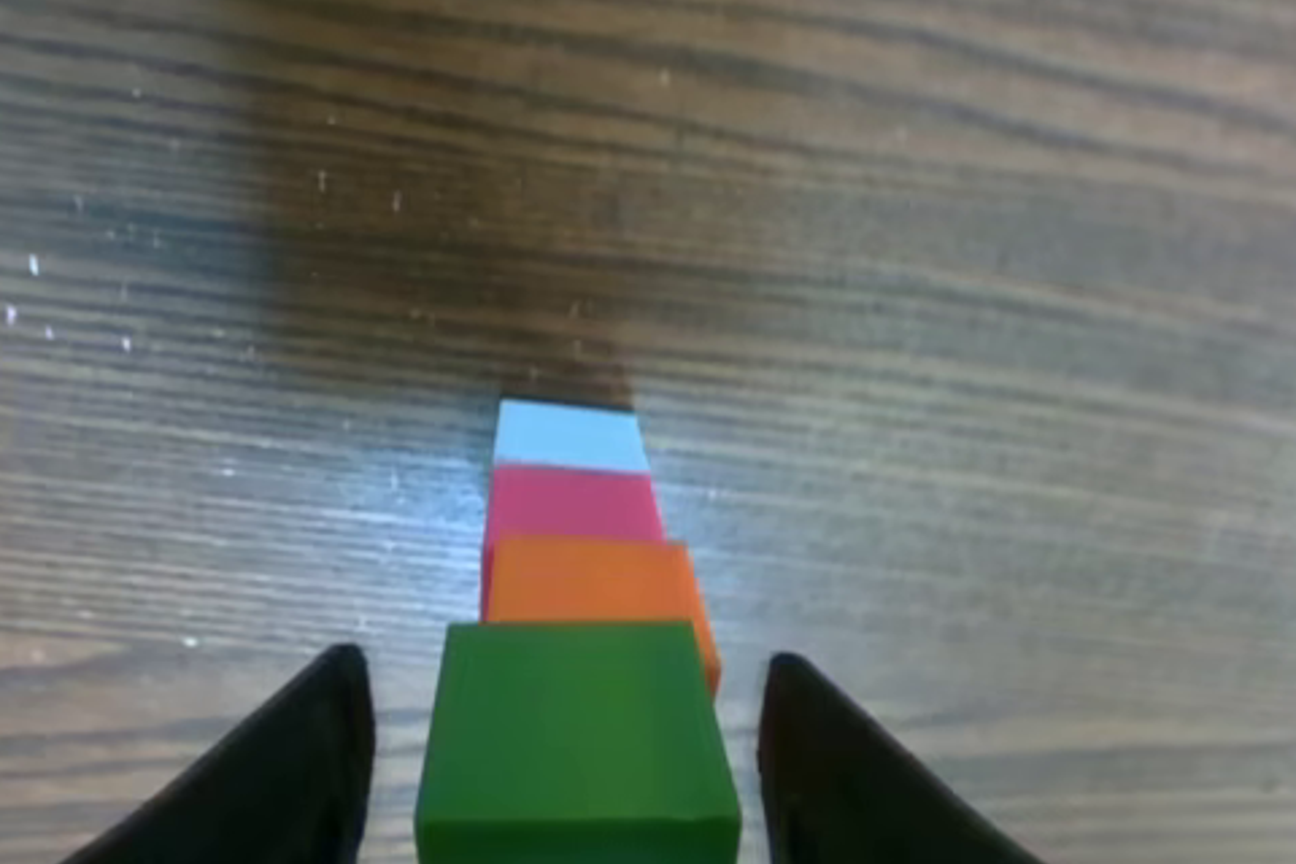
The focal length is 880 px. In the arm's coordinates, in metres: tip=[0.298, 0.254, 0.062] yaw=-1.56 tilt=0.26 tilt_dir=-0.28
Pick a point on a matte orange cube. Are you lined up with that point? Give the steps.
Matte orange cube: pixel (568, 579)
Spot straight below the gripper: (569, 686)
Gap right in the picture: about 0.000 m
Gap up in the picture: about 0.006 m
Picture right, in the arm's axes = (cos(yaw), sin(yaw)) = (cos(-1.56), sin(-1.56)) = (0.011, -1.000)
Picture up, in the arm's axes = (-sin(yaw), cos(yaw)) = (1.000, 0.011)
Move = gap right * picture right + gap up * picture up = 0.000 * (0.011, -1.000) + 0.006 * (1.000, 0.011) = (0.006, 0.000) m
Goal = tip + move = (0.298, 0.254) + (0.006, 0.000) = (0.304, 0.254) m
Length of the move = sqrt(0.006^2 + 0.000^2) = 0.006 m
Lined up (within 0.02 m)? 0.006 < 0.02, so yes
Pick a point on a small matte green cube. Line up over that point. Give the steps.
Small matte green cube: pixel (579, 797)
Spot straight below the gripper: (569, 686)
Gap right in the picture: about 0.001 m
Gap up in the picture: about 0.009 m (measured in the arm's xy plane; from this camera angle, the point appears below the landing spot)
Picture right, in the arm's axes = (cos(yaw), sin(yaw)) = (cos(-1.56), sin(-1.56)) = (0.011, -1.000)
Picture up, in the arm's axes = (-sin(yaw), cos(yaw)) = (1.000, 0.011)
Move = gap right * picture right + gap up * picture up = 0.001 * (0.011, -1.000) + 0.009 * (1.000, 0.011) = (0.009, -0.001) m
Goal = tip + move = (0.298, 0.254) + (0.009, -0.001) = (0.307, 0.253) m
Length of the move = sqrt(0.009^2 + (-0.001)^2) = 0.009 m
Lined up before the move (within 0.02 m)? 0.009 < 0.02, so yes
